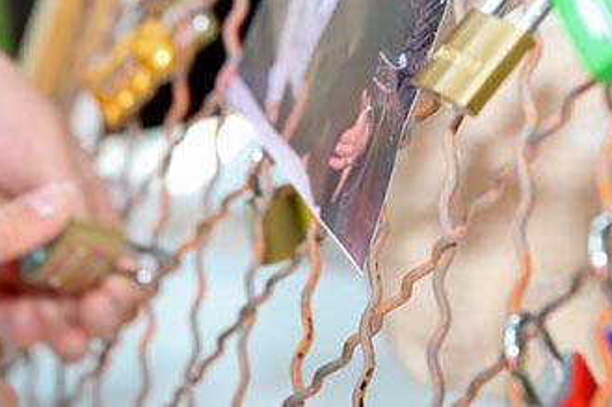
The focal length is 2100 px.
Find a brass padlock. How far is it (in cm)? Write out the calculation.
Pixel: (90, 259)
Edges: (21, 264), (170, 255)
Size in the image = √((170 - 21)² + (264 - 255)²) = 149 px
Actual size ≈ 6.2 cm
Depth = focal length × actual size / size in the image = 2100 × 6.2 / 149 = 87.4 cm
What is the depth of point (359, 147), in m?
0.707
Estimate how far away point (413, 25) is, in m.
0.685
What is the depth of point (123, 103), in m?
0.961
